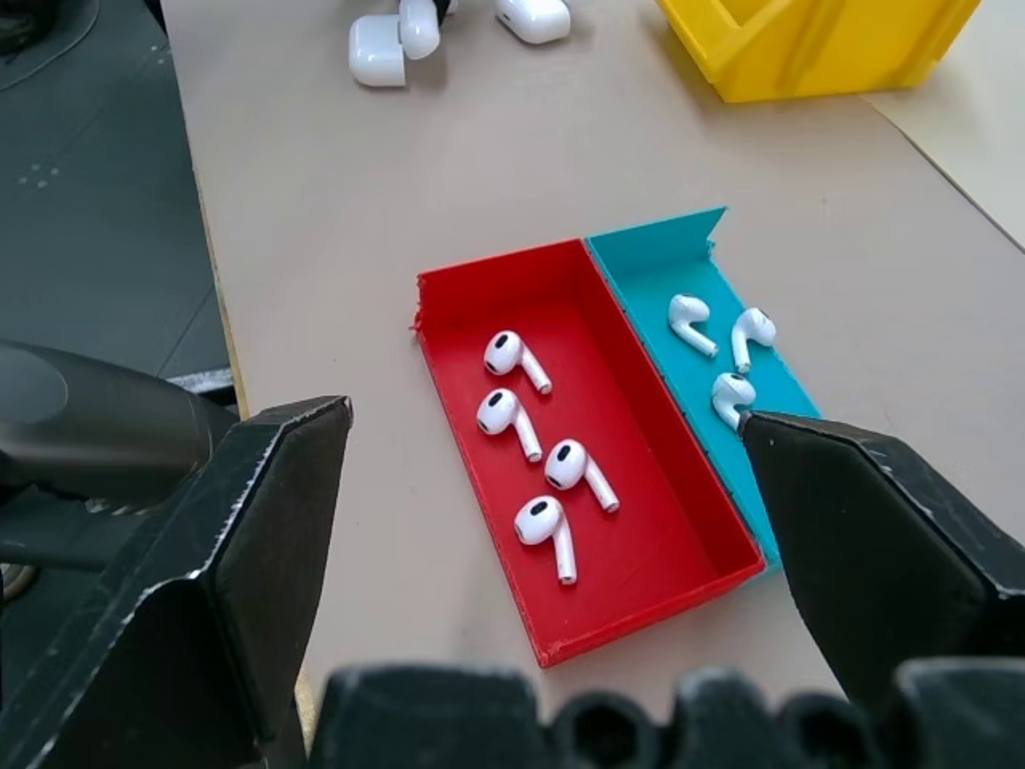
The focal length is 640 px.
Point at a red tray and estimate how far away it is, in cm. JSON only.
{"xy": [675, 548], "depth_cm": 22.3}
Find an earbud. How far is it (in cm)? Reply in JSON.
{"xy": [567, 465], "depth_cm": 22.7}
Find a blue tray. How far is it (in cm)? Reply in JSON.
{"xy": [660, 260], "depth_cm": 29.4}
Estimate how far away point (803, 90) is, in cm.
37.8
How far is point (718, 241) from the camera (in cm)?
31.2
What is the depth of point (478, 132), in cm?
34.7
